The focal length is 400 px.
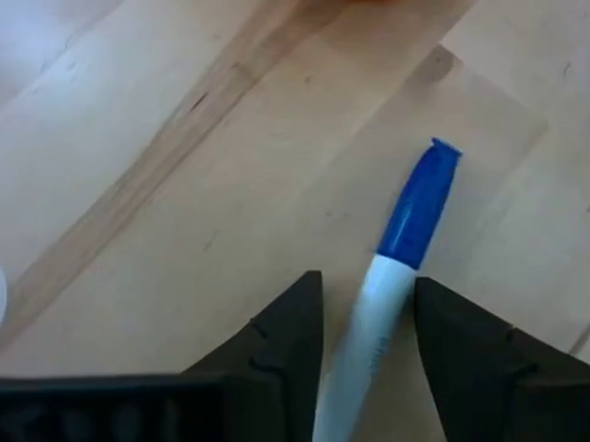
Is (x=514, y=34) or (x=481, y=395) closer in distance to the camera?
(x=481, y=395)

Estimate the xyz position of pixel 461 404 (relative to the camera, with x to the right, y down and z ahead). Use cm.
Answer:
(3.2, 3.6, 7.4)

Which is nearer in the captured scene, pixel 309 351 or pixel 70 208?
pixel 309 351

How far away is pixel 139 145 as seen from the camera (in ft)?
0.367

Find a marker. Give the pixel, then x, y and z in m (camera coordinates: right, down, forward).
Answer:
(417, 215), at (0.031, -0.001, 0.097)

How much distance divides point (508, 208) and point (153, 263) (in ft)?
0.306

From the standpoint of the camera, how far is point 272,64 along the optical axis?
4.47 inches

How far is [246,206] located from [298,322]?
39 millimetres

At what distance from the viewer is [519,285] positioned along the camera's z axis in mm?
96

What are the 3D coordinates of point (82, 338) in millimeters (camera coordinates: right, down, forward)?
(-52, 29, 102)

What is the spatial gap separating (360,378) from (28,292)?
3.36 inches

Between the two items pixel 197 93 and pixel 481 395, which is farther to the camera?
pixel 197 93

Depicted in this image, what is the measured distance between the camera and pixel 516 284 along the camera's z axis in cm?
9.6

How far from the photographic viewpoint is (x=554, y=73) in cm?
10.6

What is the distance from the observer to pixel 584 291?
9.4 cm

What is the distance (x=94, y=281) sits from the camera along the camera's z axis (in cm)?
10.5

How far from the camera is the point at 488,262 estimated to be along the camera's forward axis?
0.097 m

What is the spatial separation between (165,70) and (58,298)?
2.63 inches
